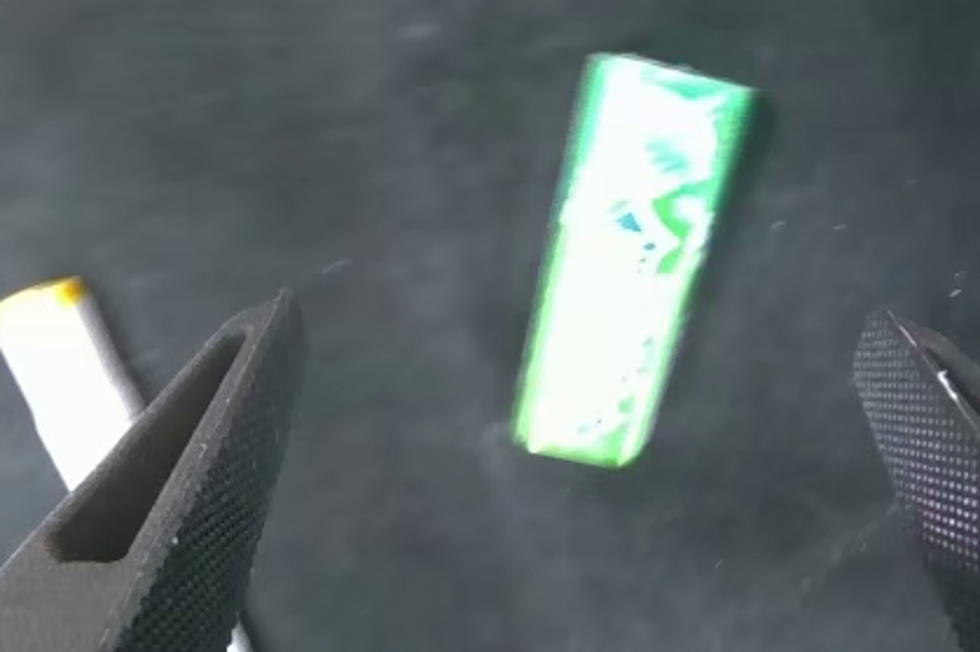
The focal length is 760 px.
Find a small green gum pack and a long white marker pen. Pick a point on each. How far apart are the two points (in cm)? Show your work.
Small green gum pack: pixel (632, 255), depth ≈ 14.4 cm
Long white marker pen: pixel (73, 382), depth ≈ 17.9 cm
Gap across the image ≈ 12.9 cm
Depth gap = 17.9 − 14.4 = 3.5 cm
Total distance = √(gap across the image² + depth gap²) = √(12.9² + 3.5²) = 13.4 cm
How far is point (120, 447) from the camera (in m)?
0.090
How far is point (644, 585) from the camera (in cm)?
19.7
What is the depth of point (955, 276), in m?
0.158
